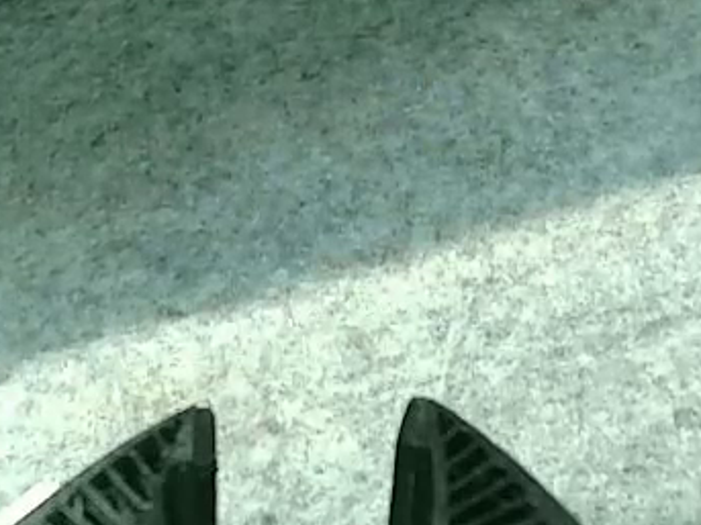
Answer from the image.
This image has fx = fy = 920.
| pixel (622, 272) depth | 196 millimetres. |
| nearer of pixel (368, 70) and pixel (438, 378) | Pixel (438, 378). |
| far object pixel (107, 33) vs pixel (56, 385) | Pixel (107, 33). |
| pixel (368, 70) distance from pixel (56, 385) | 113 millimetres. |
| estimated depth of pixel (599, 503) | 170 millimetres. |
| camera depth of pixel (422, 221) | 212 millimetres. |
